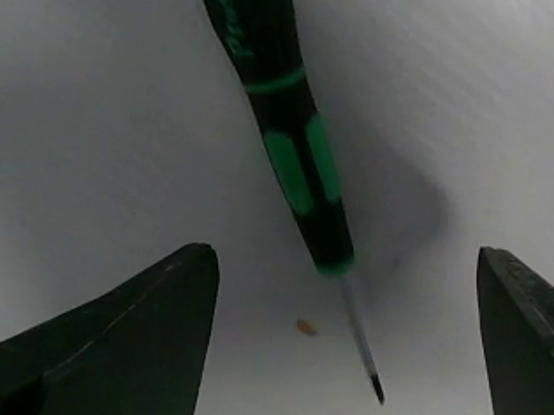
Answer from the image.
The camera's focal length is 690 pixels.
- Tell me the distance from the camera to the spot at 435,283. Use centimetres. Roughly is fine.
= 17
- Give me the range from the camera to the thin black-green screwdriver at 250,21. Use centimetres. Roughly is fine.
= 13
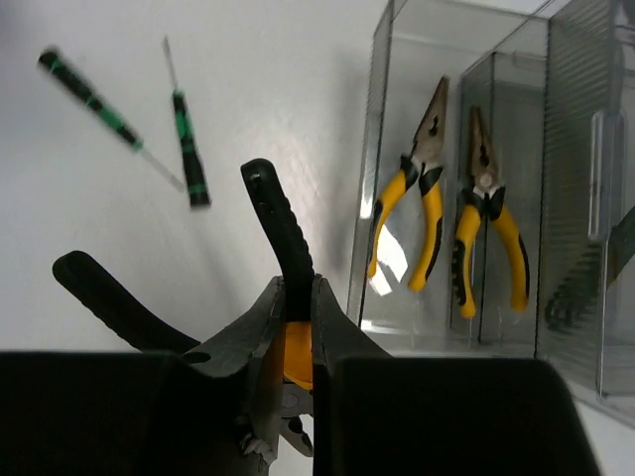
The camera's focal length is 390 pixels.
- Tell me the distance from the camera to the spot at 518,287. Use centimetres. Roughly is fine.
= 28
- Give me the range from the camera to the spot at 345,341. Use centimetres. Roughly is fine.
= 9
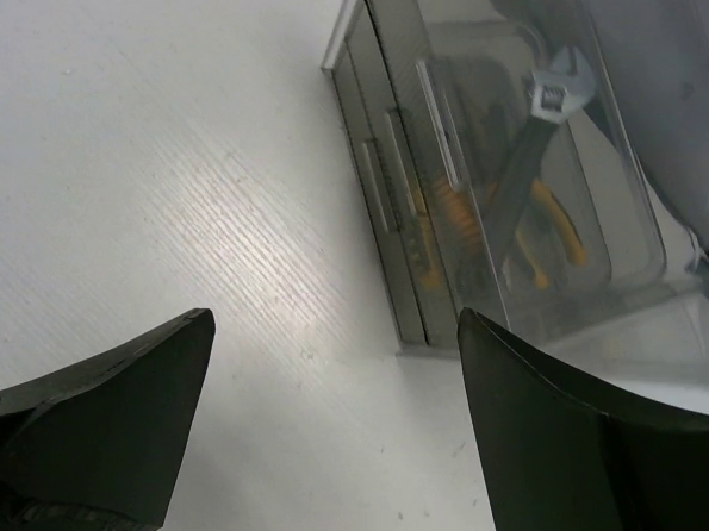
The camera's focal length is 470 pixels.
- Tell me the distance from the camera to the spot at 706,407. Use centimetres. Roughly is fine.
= 44
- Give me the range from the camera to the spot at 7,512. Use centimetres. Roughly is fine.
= 6
